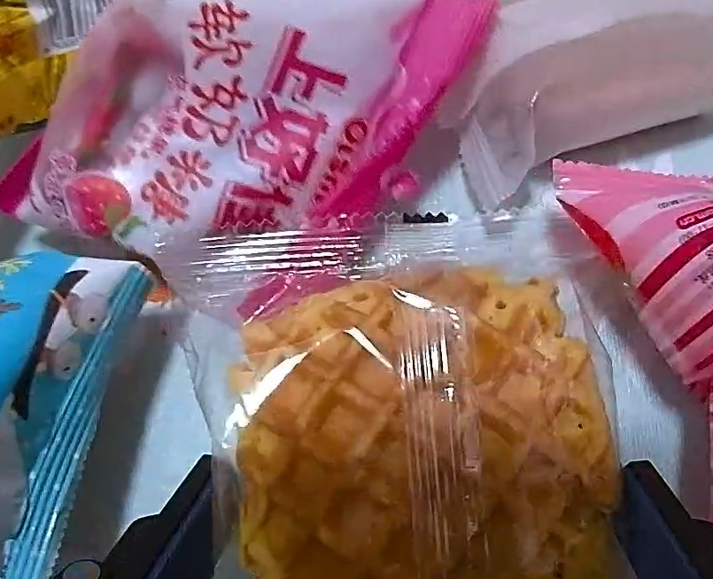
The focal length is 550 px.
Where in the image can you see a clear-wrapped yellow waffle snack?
(420, 478)

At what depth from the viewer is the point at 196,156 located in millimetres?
122

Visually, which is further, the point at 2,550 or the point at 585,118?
the point at 585,118

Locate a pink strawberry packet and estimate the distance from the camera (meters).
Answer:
(251,125), 0.121 meters

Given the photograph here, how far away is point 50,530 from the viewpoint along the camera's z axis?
0.330 ft

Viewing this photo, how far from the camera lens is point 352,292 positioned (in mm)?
108

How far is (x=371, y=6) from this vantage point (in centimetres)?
12.1

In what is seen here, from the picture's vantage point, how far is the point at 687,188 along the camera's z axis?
0.10 metres

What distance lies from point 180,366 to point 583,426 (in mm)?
99

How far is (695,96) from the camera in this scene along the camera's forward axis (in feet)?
0.40

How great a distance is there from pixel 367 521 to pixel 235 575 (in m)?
0.04

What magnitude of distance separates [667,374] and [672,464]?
0.89 inches

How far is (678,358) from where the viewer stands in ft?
0.31

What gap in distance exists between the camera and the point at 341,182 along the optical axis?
0.404 ft

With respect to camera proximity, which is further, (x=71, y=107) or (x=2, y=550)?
(x=71, y=107)

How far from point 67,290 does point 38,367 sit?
0.02 metres

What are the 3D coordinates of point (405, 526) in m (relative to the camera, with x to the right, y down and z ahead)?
(0.008, 0.043, 0.092)

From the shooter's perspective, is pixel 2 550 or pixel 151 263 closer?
pixel 2 550

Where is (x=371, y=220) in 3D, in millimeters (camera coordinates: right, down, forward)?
(3, -16, 125)
